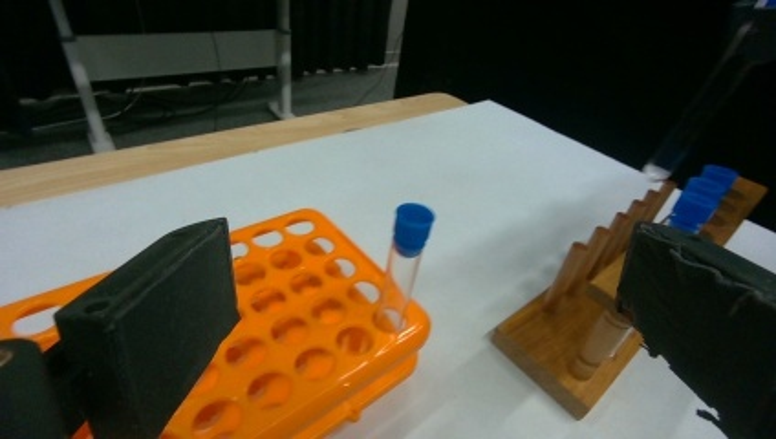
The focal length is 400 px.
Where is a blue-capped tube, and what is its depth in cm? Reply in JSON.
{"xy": [412, 222], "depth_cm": 16.2}
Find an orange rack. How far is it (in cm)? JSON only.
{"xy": [308, 361], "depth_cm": 18.6}
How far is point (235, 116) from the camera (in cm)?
185.7
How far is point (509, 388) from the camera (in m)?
0.238
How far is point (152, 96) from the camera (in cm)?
189.9
